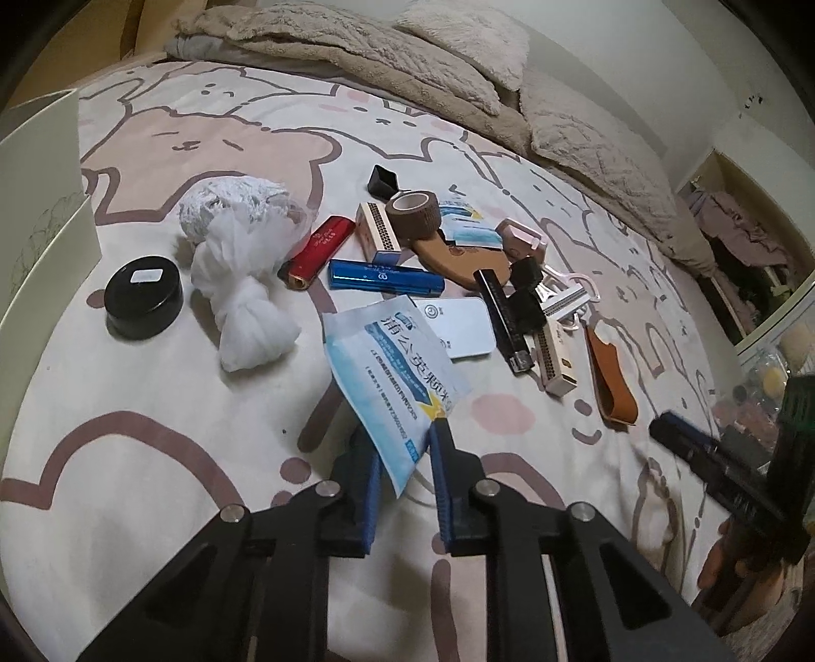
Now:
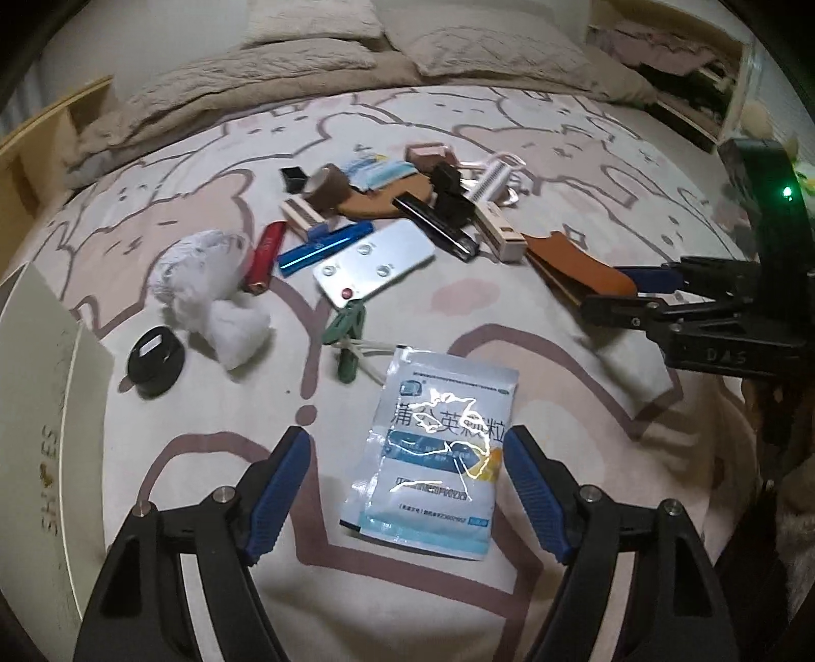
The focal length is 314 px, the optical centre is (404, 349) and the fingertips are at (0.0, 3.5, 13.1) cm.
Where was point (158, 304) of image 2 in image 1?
[178, 229]
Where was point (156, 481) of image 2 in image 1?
[79, 451]
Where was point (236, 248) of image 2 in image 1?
[292, 221]
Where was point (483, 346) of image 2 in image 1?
[502, 473]
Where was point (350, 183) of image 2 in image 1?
[439, 224]
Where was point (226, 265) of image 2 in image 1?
[277, 237]
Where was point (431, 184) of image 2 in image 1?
[510, 270]
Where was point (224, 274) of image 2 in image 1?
[270, 248]
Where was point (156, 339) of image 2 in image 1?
[156, 273]
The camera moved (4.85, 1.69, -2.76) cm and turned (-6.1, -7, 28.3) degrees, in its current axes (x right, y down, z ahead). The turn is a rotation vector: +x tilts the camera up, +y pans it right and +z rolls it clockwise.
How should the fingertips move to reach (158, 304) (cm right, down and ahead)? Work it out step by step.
Same point in image 1: (178, 229)
Lens distortion: too large to triangulate
Estimated depth ≈ 21.1 cm
Right of the camera ≈ -21.6 cm
Down from the camera ≈ -3.9 cm
Offset = (right, down, depth) − fingertips = (-21.6, -3.9, 21.1) − (0.0, 3.5, 13.1) = (-21.6, -7.4, 8.0) cm
If I closed now, would that point be between the fingertips? no
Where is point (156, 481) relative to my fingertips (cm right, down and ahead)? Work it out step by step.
Same point in image 1: (79, 451)
Lens distortion: too large to triangulate
Estimated depth ≈ 13.0 cm
Right of the camera ≈ -14.8 cm
Down from the camera ≈ 7.9 cm
Offset = (right, down, depth) − fingertips = (-14.8, 7.9, 13.0) − (0.0, 3.5, 13.1) = (-14.8, 4.4, -0.1) cm
If I closed now, would that point be between the fingertips? no
